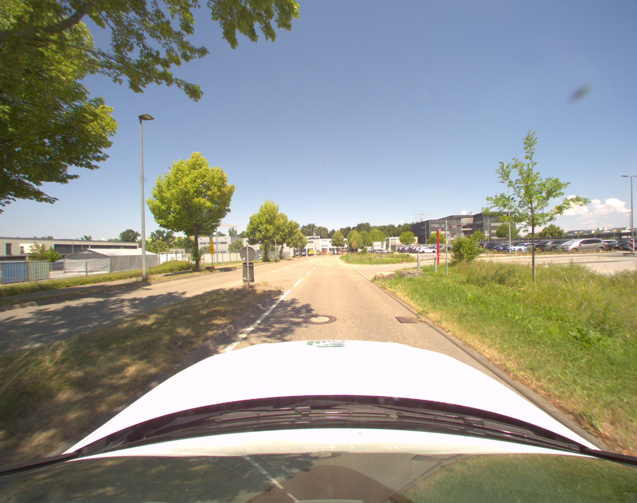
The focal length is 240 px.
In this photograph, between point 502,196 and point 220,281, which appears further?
point 220,281

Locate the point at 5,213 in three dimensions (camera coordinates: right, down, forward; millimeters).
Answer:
(-10331, -1177, 7751)

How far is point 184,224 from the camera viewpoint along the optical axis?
14.9 meters

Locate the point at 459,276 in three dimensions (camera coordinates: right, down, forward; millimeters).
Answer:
(6127, 1156, 10681)

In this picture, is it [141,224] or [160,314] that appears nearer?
[160,314]

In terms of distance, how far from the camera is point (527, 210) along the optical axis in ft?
23.5

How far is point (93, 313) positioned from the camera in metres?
6.01

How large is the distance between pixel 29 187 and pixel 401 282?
13282 mm

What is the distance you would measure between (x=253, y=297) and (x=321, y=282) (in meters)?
5.15

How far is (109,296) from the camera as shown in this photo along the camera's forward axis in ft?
27.4

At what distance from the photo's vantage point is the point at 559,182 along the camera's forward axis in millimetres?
6538

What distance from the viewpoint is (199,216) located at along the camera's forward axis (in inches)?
652

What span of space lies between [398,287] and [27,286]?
51.4 feet

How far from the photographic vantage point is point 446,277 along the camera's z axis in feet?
31.1

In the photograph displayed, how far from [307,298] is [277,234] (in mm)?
30677

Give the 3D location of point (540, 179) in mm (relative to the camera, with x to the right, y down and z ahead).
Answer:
(6381, -2054, 6992)

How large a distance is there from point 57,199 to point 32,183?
71cm

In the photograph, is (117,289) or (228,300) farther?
(117,289)

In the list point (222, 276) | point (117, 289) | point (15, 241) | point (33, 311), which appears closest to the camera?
point (33, 311)

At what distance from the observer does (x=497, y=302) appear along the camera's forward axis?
18.3 ft

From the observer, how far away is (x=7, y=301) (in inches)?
255

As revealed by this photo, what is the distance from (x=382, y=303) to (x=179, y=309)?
5.31 m

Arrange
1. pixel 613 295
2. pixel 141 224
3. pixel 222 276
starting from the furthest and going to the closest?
pixel 222 276 > pixel 141 224 > pixel 613 295
